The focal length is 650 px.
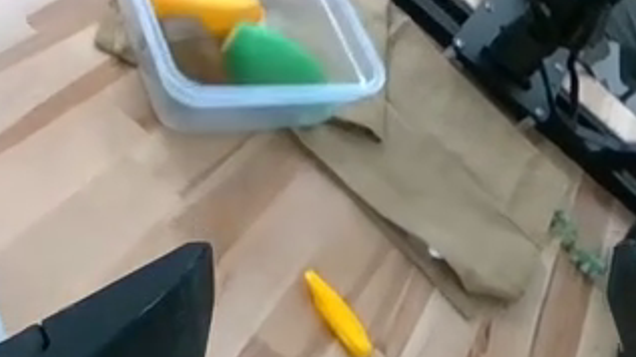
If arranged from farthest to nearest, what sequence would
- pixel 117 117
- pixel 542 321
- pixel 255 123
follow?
1. pixel 542 321
2. pixel 255 123
3. pixel 117 117

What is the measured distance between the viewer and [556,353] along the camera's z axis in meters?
0.504

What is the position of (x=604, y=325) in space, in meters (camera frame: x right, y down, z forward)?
(0.250, 0.128, 0.549)

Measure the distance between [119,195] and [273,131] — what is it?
132 mm

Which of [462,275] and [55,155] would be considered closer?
[55,155]

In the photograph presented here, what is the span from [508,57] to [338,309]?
1.177 ft

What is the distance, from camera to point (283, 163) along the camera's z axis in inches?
18.93

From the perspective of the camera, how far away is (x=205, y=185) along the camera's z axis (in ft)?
1.439

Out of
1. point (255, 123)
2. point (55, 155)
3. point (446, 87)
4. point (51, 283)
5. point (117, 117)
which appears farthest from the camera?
point (446, 87)

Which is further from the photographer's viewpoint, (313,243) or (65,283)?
(313,243)

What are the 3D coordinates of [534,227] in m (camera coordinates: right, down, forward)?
(0.193, 0.044, 0.567)

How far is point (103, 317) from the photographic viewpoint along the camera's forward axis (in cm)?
7.8

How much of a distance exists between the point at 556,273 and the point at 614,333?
0.236 feet

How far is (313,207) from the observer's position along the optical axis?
0.471 meters

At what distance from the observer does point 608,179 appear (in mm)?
663

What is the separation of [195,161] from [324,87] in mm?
100

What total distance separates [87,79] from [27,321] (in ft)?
0.557

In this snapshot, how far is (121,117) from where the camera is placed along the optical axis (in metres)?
0.437

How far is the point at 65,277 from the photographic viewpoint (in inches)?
14.35

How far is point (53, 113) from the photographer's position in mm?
416

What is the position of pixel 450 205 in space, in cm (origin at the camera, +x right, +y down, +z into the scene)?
(11.0, 2.2, 53.4)

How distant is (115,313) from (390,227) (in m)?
0.424

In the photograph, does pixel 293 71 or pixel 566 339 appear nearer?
pixel 293 71
